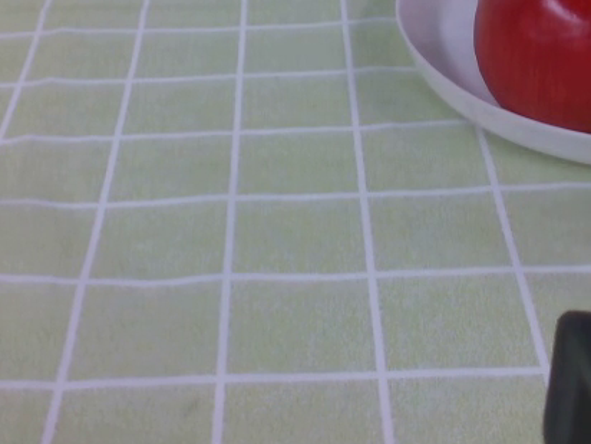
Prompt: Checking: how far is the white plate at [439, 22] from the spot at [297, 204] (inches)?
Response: about 5.2 in

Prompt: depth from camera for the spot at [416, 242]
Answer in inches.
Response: about 11.8 in

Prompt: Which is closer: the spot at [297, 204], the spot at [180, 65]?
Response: the spot at [297, 204]

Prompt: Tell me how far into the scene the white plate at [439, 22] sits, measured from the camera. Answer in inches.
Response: about 15.4 in

